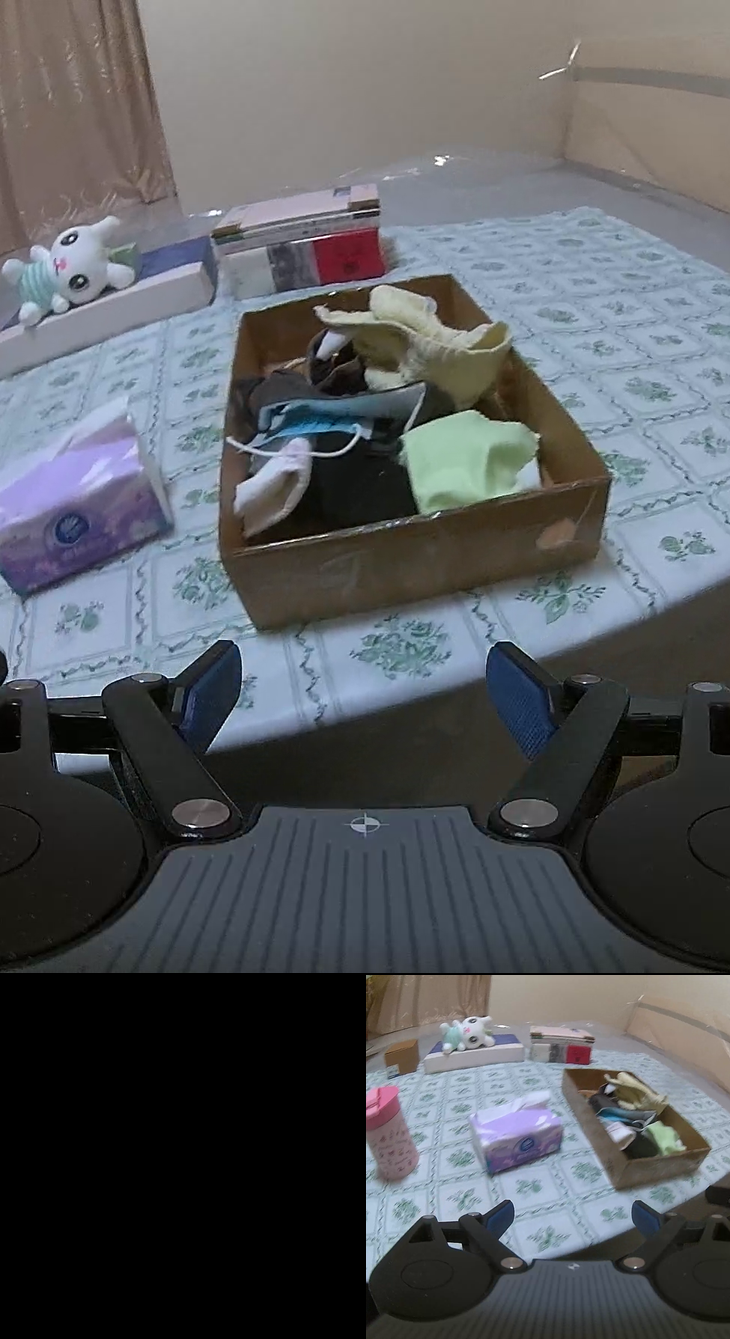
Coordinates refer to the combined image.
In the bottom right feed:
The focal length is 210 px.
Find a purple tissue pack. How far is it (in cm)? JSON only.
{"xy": [517, 1138], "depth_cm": 29.1}
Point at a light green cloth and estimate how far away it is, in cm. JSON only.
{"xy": [663, 1138], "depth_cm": 36.9}
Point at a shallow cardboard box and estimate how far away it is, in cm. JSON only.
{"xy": [660, 1168], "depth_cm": 32.2}
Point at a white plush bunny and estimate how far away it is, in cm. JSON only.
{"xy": [467, 1032], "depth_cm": 53.4}
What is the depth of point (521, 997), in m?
1.157
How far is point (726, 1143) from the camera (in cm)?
52.6
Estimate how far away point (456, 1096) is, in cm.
46.1
